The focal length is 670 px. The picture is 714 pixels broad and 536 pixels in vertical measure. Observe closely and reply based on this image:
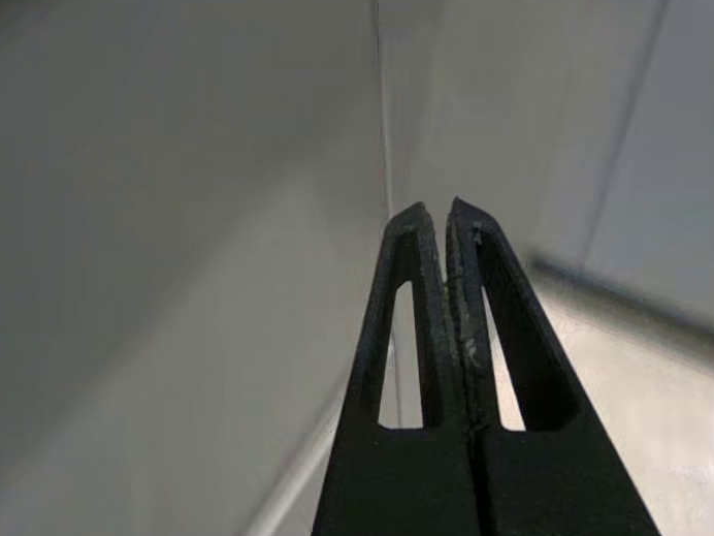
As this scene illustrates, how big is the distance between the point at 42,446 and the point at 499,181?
1.492ft

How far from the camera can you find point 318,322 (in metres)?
0.371

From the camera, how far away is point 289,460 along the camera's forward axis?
1.381ft

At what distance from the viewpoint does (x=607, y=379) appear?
3.027 feet

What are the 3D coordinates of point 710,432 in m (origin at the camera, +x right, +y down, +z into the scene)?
(0.466, 0.216, 0.877)

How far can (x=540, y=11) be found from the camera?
485mm

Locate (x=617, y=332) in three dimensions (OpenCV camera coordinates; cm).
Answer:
(37.2, 9.1, 95.6)

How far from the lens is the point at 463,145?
1.503 feet

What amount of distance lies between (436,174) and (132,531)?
0.272 m

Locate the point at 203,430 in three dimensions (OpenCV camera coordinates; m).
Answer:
(-0.069, 0.073, 0.308)

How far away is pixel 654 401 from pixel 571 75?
0.483 m

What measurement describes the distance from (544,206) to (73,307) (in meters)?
0.736

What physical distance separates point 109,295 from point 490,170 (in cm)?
39.5

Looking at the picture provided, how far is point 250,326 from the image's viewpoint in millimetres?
305

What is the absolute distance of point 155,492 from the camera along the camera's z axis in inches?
11.57

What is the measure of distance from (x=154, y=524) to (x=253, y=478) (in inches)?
3.32

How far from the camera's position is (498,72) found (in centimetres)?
45.8

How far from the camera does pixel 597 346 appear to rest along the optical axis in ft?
3.113
